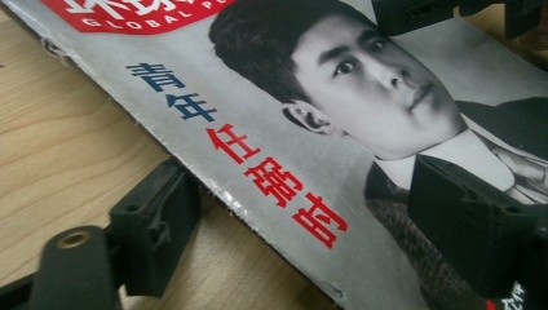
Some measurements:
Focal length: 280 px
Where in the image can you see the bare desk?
57,136
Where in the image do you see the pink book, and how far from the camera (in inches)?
This image doesn't seem to have a pink book in it.
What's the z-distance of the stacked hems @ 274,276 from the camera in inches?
No stacked hems in view, so I can't say.
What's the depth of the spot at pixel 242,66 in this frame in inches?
From the viewpoint of this photo, the spot at pixel 242,66 is 4.9 in away.
